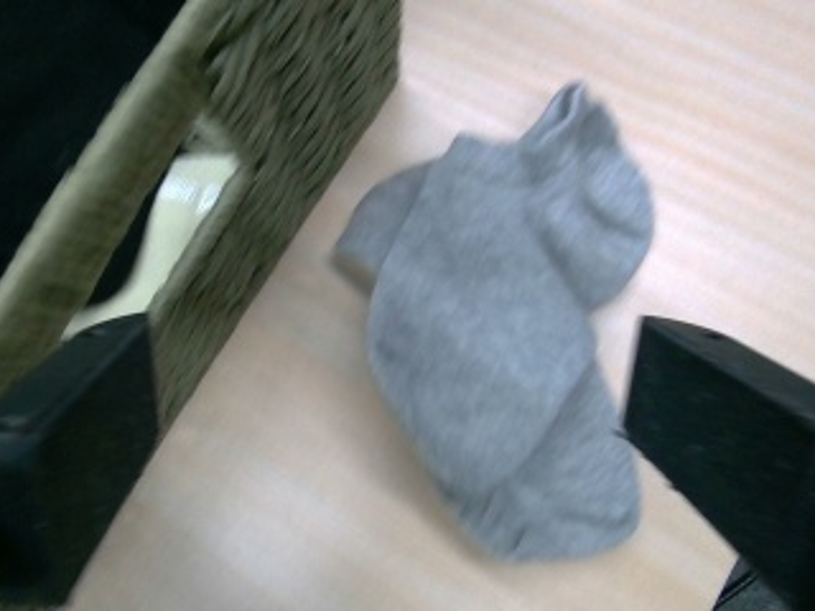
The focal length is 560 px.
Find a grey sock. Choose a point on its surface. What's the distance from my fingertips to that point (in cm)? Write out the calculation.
Where the fingertips would meet: pixel (384, 337), depth ≈ 11.2 cm
Grey sock: pixel (500, 235), depth ≈ 20.8 cm
Forward = object depth - fingertip depth = 20.8 - 11.2 = 9.6 cm
Right of the fingertips ≈ 5.1 cm
Down from the fingertips ≈ -3.3 cm
Total distance = √(forward² + right² + down²) = √(9.6² + 5.1² + (-3.3)²) = 11.4 cm
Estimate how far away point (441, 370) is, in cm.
19.8
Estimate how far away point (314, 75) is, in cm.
15.7
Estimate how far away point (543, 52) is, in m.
0.224
